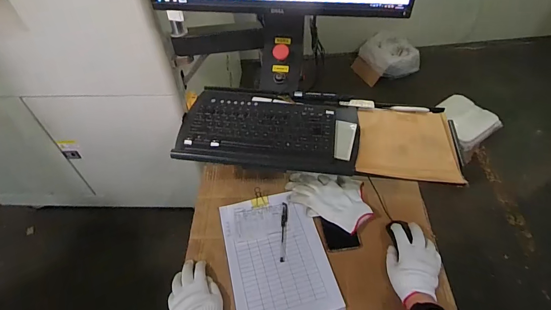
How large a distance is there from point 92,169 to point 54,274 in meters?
0.615

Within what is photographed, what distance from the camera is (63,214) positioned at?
62.77 inches

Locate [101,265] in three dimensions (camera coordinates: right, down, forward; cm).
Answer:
(-81.9, 51.8, 155.5)

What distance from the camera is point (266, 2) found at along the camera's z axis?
0.693 meters

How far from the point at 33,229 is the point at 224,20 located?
1.414 m

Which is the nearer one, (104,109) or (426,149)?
(426,149)

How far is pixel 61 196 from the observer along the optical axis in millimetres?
1457

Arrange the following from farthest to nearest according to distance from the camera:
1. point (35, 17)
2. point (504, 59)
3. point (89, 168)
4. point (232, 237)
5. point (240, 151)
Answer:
point (504, 59), point (89, 168), point (35, 17), point (232, 237), point (240, 151)

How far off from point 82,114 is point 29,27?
1.141ft

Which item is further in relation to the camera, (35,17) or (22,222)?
(22,222)

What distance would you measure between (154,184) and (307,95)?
0.914 m

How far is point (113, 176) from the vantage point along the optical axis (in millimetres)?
1336

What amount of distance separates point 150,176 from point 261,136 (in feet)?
2.865

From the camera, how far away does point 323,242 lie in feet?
2.436

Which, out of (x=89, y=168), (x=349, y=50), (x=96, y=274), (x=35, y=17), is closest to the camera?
(x=35, y=17)

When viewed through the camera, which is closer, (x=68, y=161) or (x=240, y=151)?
(x=240, y=151)

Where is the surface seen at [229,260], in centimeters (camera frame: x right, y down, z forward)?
(-10.1, 23.3, 73.0)

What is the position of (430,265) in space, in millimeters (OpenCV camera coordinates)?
(306, 218, 655)

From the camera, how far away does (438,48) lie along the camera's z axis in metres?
1.961

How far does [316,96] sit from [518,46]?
1.675 meters

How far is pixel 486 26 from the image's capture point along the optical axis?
2096 mm

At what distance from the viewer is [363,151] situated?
68.4cm

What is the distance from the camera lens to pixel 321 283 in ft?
2.244
